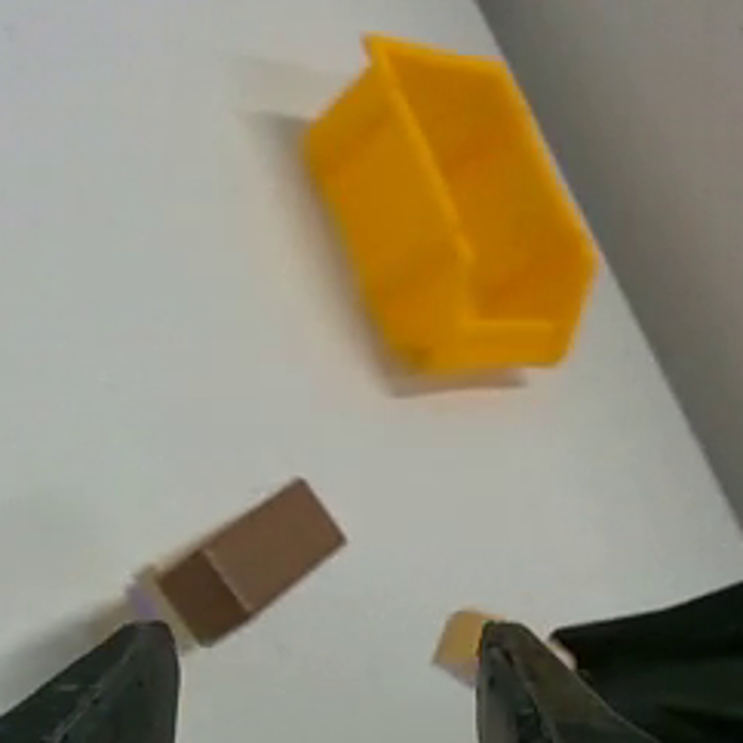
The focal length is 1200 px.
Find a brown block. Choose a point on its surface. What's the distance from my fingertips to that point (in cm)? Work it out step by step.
Where the fingertips would meet: at (319, 645), depth: about 14.9 cm
Brown block: at (225, 581), depth: about 38.0 cm
Forward = object depth - fingertip depth = 38.0 - 14.9 = 23.1 cm
Right of the fingertips: about -3.9 cm
Down from the fingertips: about 0.5 cm
Straight-line distance = sqrt(forward^2 + right^2 + down^2) = sqrt(23.1^2 + (-3.9)^2 + 0.5^2) = 23.4 cm
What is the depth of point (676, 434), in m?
0.781
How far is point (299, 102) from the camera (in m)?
0.662
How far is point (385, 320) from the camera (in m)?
0.628
